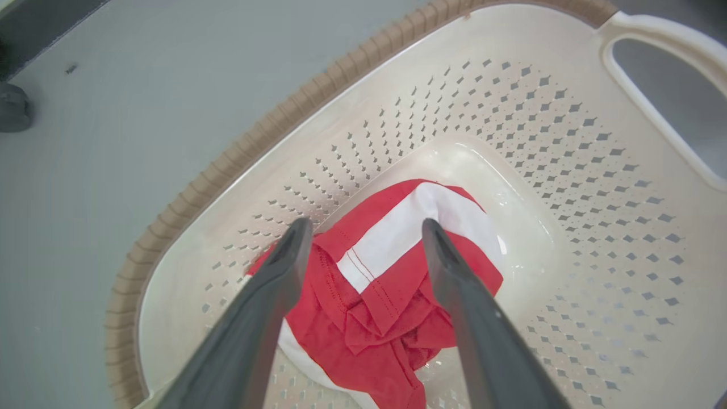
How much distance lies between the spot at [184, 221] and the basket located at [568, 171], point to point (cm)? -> Around 25.9cm.
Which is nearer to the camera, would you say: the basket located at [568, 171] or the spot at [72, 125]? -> The basket located at [568, 171].
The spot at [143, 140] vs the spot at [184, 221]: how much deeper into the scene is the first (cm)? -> Around 17.1cm.
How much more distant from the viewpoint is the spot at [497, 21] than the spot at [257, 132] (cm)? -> Around 2.1cm.
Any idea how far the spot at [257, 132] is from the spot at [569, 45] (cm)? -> Around 17.9cm.
